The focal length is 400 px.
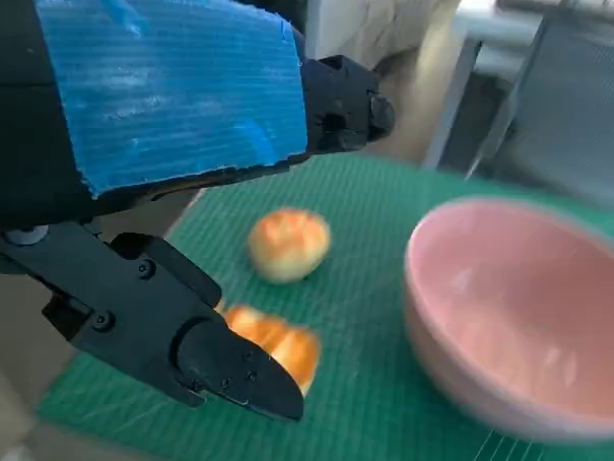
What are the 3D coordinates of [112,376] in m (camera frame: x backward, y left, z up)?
(-0.296, 0.146, -0.109)

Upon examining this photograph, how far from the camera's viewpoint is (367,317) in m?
0.36

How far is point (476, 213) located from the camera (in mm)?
361

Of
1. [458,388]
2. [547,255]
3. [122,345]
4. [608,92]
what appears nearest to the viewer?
[122,345]

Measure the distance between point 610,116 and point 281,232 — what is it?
1012 mm

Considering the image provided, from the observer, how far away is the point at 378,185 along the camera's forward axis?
508 millimetres

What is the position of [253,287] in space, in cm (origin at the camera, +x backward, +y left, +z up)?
(-37.1, 5.0, -5.3)

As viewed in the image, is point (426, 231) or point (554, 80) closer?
point (426, 231)

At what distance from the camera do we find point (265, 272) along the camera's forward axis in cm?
36.9

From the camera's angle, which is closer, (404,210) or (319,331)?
(319,331)

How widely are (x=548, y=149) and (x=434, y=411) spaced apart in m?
1.04

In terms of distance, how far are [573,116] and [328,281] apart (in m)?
0.97

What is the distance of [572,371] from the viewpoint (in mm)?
312

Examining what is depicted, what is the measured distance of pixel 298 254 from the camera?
0.36 meters

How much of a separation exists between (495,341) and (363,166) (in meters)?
0.28

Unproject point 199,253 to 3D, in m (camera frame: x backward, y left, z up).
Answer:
(-0.394, 0.106, -0.023)

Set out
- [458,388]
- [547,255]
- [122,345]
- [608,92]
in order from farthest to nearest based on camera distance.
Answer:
[608,92] → [547,255] → [458,388] → [122,345]

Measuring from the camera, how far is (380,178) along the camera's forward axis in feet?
1.71

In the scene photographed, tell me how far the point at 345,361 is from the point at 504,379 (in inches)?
5.06

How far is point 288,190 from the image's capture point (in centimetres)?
48.1

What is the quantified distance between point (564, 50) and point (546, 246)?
2.785 feet

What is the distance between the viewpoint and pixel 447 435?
29.1 centimetres
